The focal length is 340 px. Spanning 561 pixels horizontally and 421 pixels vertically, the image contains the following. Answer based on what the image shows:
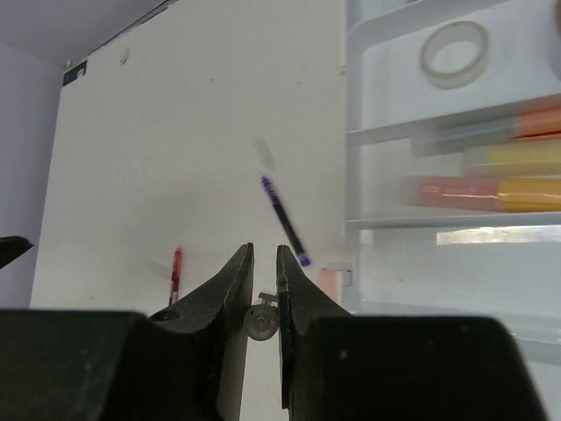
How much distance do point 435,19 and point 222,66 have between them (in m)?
0.28

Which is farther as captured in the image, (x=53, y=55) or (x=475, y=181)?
(x=53, y=55)

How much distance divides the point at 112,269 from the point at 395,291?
0.45 m

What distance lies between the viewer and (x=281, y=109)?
1.321 feet

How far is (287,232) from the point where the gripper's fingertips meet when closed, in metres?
0.21

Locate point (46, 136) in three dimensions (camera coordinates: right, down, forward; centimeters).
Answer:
(-55.1, -18.7, 79.9)

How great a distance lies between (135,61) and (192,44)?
0.513 feet

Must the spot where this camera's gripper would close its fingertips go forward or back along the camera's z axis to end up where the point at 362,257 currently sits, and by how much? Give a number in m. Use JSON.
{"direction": "forward", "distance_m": 0.169}

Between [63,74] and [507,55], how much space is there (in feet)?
2.92

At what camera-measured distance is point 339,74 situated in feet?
1.19

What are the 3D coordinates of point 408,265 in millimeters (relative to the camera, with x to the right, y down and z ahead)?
(109, 42, 292)

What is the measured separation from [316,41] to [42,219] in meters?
0.70

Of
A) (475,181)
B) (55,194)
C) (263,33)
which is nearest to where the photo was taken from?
(475,181)

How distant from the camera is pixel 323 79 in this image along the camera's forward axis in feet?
1.23

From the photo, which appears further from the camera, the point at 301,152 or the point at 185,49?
the point at 185,49

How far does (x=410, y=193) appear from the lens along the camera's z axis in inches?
11.50

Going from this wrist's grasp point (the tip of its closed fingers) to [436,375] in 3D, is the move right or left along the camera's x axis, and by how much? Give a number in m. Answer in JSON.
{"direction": "right", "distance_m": 0.021}

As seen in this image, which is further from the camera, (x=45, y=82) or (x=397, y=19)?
(x=45, y=82)

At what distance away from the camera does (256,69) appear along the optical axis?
17.16 inches

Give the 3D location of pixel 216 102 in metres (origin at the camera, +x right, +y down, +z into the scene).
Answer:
(-0.089, -0.156, 0.471)

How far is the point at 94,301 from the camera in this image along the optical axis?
1.881 feet

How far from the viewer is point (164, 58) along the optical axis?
1.839 ft

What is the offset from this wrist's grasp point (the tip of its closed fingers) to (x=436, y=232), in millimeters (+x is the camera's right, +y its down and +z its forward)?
(135, -2, 134)

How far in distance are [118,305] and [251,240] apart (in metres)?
0.28

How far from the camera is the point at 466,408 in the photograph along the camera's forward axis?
30 millimetres

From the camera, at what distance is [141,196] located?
0.54m

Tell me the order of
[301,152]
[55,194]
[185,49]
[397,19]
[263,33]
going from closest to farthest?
1. [397,19]
2. [301,152]
3. [263,33]
4. [185,49]
5. [55,194]
